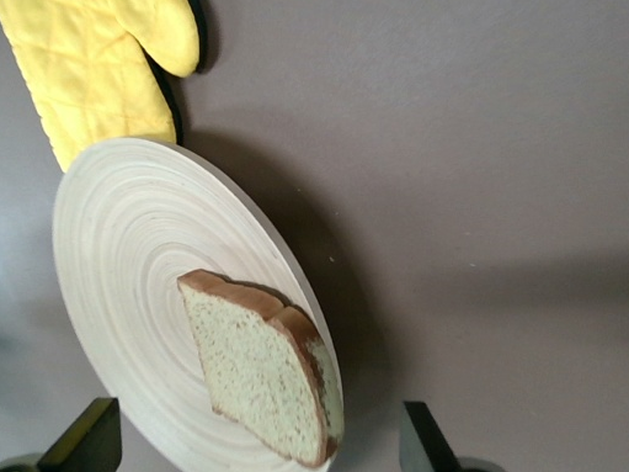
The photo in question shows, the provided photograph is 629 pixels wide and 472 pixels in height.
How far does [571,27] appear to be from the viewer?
0.637 ft

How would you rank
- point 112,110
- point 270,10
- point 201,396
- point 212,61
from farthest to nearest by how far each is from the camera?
point 201,396 → point 112,110 → point 212,61 → point 270,10

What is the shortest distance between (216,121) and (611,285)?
244 mm

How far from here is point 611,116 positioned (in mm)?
197

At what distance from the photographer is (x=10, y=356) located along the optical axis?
2.353 feet

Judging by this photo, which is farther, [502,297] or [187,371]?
[187,371]

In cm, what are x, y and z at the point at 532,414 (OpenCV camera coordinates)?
(11.7, 9.6, 25.9)

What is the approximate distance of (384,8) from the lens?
0.232m

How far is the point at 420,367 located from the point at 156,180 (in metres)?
0.221

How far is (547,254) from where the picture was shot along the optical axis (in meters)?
0.228

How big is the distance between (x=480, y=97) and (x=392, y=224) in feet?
0.268

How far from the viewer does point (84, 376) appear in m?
0.577

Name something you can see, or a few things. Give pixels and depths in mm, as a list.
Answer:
- bread (264, 371): 303 mm
- plate (145, 260): 405 mm

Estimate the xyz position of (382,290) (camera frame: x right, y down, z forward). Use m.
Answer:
(0.040, 0.032, 0.287)

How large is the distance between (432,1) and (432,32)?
0.043 feet

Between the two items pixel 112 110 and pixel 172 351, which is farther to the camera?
pixel 172 351

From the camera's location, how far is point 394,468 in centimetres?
32.9

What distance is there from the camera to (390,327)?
0.960ft
